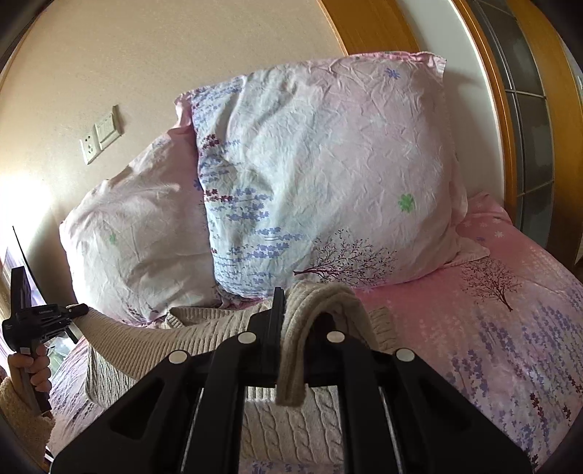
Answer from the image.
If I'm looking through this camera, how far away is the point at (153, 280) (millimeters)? 345 millimeters.
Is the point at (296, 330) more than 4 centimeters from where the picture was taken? Yes.
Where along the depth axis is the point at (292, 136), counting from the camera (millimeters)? 265 millimeters.
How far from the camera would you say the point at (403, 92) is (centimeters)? 22.5 centimeters.
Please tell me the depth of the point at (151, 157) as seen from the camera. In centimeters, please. 30.8 centimeters.
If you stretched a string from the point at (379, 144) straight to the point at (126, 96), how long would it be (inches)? 20.8 inches.
